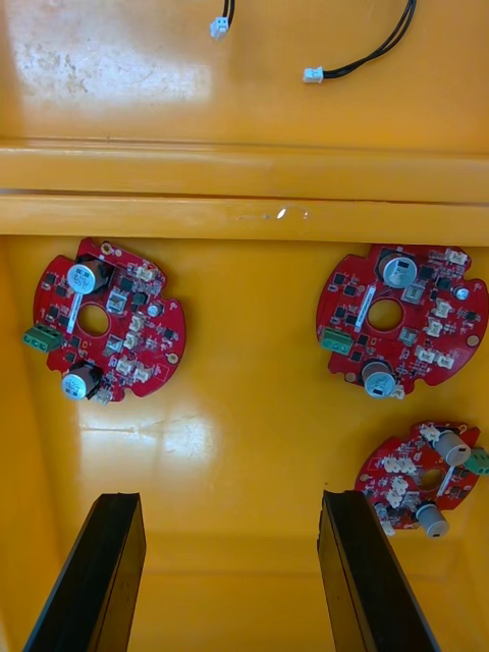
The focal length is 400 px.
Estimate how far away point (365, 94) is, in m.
0.19
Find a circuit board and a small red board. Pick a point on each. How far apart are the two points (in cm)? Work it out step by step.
Circuit board: pixel (134, 349), depth ≈ 22.7 cm
Small red board: pixel (372, 479), depth ≈ 25.6 cm
Offset in the image plane ≈ 16.9 cm
Depth offset = 25.6 - 22.7 = 2.9 cm
Total distance = sqrt(offset in the image plane^2 + depth offset^2) = sqrt(16.9^2 + 2.9^2) = 17.1 cm
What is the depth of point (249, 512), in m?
0.29
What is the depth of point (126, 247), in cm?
21.7
